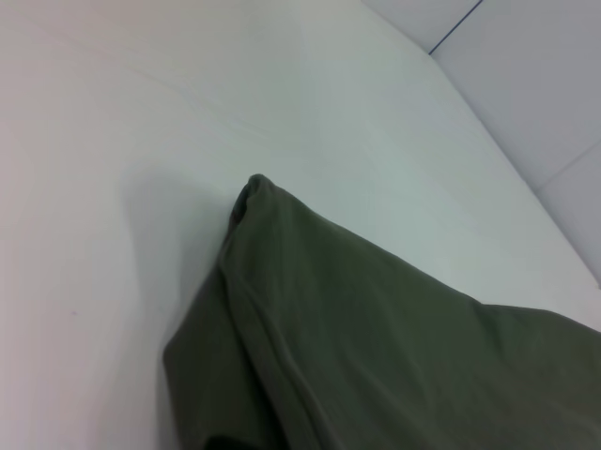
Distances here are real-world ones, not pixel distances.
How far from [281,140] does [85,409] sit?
0.901ft

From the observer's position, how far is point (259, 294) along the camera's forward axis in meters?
0.28

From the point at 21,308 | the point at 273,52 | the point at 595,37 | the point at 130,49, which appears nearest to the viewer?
the point at 21,308

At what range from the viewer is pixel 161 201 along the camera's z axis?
28.4cm

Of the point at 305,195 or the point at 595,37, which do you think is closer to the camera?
the point at 305,195

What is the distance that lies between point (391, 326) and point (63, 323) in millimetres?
198

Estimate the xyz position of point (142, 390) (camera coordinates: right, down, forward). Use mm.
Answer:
(-55, 59, 208)

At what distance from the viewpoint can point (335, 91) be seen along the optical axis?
1.968 ft

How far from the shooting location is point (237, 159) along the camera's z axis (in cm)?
36.3

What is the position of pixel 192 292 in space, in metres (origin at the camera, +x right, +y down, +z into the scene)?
(-0.046, 0.029, 0.258)

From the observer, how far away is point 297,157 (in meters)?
0.43

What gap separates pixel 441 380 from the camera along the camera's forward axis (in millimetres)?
345

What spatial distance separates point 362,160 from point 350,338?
242 mm

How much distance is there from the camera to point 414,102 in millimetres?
812

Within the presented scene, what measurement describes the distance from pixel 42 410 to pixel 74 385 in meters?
0.01

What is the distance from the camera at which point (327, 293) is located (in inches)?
12.62

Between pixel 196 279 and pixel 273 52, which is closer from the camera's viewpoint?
pixel 196 279

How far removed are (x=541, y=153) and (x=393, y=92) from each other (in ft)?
1.21

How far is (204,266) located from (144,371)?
70 millimetres

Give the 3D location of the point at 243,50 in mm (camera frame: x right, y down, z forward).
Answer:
(-44, -155, 496)

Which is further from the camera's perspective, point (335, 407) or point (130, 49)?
point (130, 49)

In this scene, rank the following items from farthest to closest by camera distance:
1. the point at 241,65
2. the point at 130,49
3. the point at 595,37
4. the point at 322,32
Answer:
the point at 595,37
the point at 322,32
the point at 241,65
the point at 130,49

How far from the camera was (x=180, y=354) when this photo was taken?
227 millimetres
